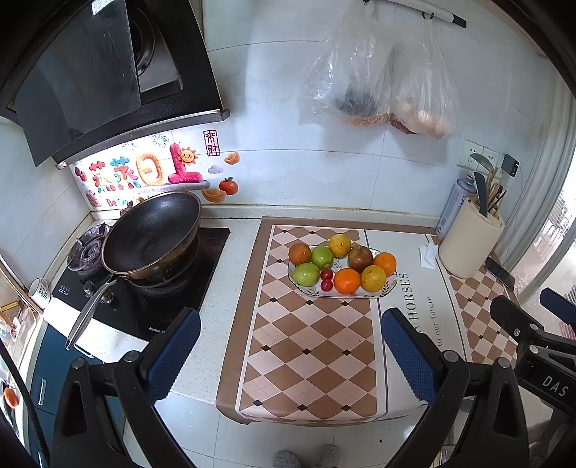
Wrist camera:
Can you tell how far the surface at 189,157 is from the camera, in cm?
It's 58.1 centimetres away.

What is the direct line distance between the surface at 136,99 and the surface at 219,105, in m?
Around 0.188 metres, point to point.

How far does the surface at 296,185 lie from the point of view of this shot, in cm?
63.5 centimetres.

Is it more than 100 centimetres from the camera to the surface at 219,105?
no

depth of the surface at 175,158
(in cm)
Maybe 58.1 centimetres.

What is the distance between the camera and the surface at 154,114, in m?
About 0.394 metres from the camera.

